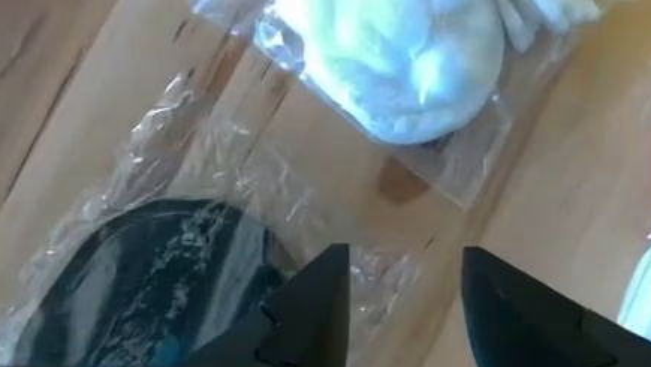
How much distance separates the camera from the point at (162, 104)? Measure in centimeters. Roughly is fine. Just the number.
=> 16
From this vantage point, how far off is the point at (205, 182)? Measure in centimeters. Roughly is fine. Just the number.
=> 16
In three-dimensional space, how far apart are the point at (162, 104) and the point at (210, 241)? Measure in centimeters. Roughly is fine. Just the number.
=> 5
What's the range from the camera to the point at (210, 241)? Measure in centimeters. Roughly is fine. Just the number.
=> 15
